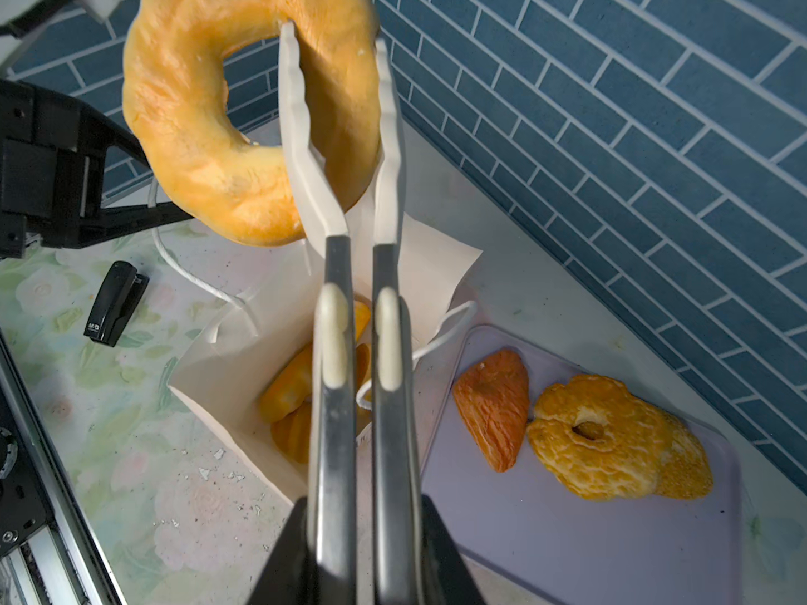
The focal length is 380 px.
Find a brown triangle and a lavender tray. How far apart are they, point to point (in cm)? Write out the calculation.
Brown triangle: at (494, 408), depth ~ 46.4 cm
Lavender tray: at (566, 529), depth ~ 45.4 cm
Difference across the image ~ 15.8 cm
Depth difference = 46.4 - 45.4 = 1.0 cm
Straight-line distance = sqrt(difference across the image**2 + depth difference**2) = sqrt(15.8**2 + 1.0**2) = 15.8 cm
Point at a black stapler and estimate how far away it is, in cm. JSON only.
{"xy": [116, 303], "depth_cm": 49.3}
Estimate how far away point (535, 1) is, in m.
0.470
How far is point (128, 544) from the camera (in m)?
0.419
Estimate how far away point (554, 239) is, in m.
0.630
